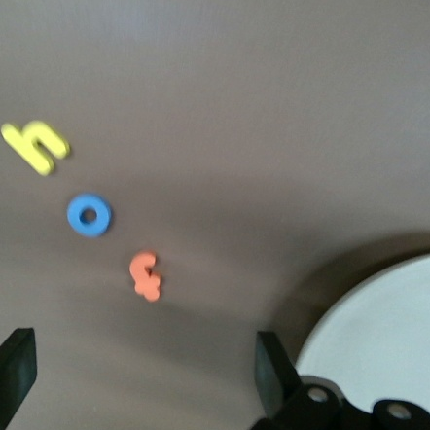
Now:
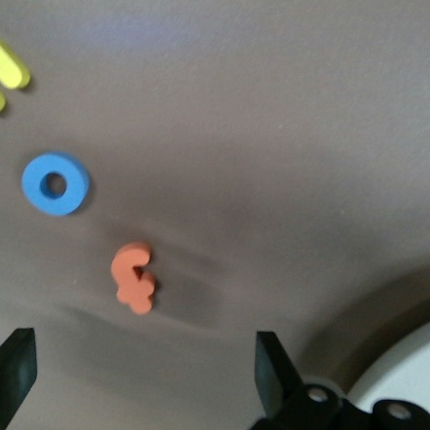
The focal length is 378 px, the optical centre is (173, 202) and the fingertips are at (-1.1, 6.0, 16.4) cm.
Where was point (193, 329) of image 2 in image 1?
[189, 309]
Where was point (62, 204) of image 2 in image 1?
[94, 228]
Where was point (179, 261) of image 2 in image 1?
[177, 261]
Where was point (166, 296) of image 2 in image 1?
[169, 287]
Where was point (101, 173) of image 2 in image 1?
[119, 205]
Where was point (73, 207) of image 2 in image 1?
[101, 230]
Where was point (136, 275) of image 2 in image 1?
[147, 273]
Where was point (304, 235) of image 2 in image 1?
[264, 236]
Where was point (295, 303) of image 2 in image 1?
[261, 282]
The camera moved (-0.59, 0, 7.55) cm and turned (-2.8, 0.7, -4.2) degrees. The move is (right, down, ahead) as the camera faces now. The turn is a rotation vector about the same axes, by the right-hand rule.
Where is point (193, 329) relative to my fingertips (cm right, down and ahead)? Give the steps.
Same point in image 1: (189, 309)
Lens distortion: small
With the camera's turn undone = (189, 309) rotated by (2.8, -0.7, 4.2) degrees = (177, 290)
Shift in y = 290 - 329 = -39 px
Pixels from centre = 290 - 202 = 88 px
Depth = (focal length * move down - pixels from centre * move ahead) / shift = (378 * 0 - 88 * 7.55) / (-39) = (0 - 664.4) / (-39) = -664.4 / (-39) = 17.0 cm
Right of the camera = (x - centre x) * depth / focal length = (193 - 173) * 17.0 / 378 = 0.9 cm
Down from the camera = (y - centre y) * depth / focal length = (329 - 202) * 17.0 / 378 = 5.7 cm
Offset = (right, down, depth) - fingertips = (0.9, 5.7, 17.0) - (-1.1, 6.0, 16.4) = (2.0, -0.3, 0.6) cm
Between the fingers? maybe
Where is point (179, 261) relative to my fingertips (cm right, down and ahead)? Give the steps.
Same point in image 1: (177, 261)
Lens distortion: small
With the camera's turn undone = (177, 261) rotated by (2.8, -0.7, 4.2) degrees = (169, 242)
Shift in y = 242 - 261 = -19 px
Pixels from centre = 242 - 202 = 40 px
Depth = (focal length * move down - pixels from centre * move ahead) / shift = (378 * 0 - 40 * 7.55) / (-19) = (0 - 302) / (-19) = -302 / (-19) = 15.9 cm
Right of the camera = (x - centre x) * depth / focal length = (179 - 173) * 15.9 / 378 = 0.3 cm
Down from the camera = (y - centre y) * depth / focal length = (261 - 202) * 15.9 / 378 = 2.5 cm
Offset = (right, down, depth) - fingertips = (0.3, 2.5, 15.9) - (-1.1, 6.0, 16.4) = (1.4, -3.5, -0.5) cm
Between the fingers? no
